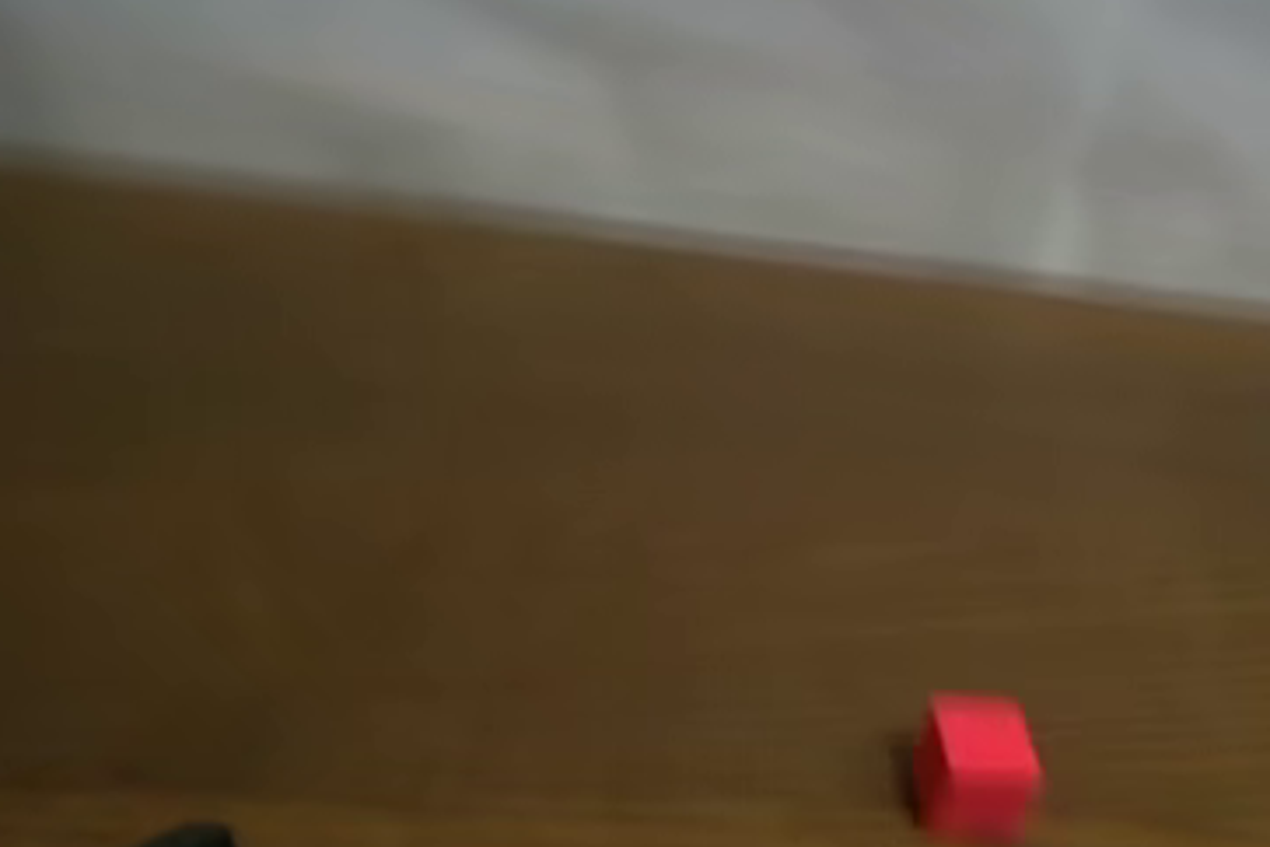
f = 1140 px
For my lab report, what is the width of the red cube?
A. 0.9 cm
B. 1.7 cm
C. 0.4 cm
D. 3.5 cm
D
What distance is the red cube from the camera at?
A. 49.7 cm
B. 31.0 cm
B
